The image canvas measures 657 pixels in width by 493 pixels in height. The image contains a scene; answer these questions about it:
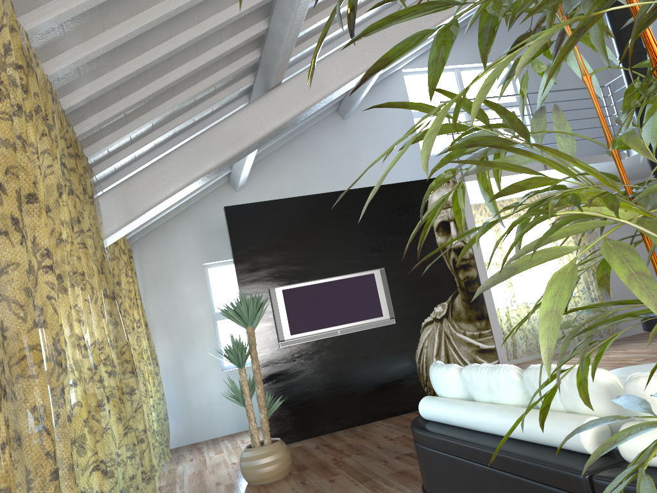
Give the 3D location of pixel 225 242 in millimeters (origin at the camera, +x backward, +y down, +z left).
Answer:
(-7830, -49, 1417)

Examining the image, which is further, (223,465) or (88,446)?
(88,446)

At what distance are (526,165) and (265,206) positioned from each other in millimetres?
3397

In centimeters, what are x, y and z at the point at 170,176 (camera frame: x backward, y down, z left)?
(-453, -56, 125)

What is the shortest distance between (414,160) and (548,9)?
799cm

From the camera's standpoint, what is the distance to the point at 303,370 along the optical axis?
6.10 meters

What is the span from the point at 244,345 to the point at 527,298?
10.4 metres

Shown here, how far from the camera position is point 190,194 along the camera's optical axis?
7.31 meters

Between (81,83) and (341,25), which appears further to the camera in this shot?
(81,83)

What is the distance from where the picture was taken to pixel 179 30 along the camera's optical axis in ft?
11.7

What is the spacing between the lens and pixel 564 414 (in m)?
2.01

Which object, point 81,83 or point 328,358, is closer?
point 81,83

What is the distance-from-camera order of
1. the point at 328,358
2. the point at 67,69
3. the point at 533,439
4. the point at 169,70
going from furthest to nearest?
the point at 328,358, the point at 169,70, the point at 67,69, the point at 533,439

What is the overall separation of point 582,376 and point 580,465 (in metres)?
1.16

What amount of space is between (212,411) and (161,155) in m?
3.69

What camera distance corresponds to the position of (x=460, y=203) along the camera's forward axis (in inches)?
42.9

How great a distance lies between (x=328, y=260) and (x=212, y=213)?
2.26m

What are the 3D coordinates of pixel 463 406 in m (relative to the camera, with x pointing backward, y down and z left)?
(-2.62, 0.73, -0.62)

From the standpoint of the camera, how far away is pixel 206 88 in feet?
14.8

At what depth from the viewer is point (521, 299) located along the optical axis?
13.7m

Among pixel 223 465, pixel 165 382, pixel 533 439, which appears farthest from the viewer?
pixel 165 382

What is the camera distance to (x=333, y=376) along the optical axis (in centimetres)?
617

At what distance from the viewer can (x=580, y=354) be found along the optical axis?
779mm
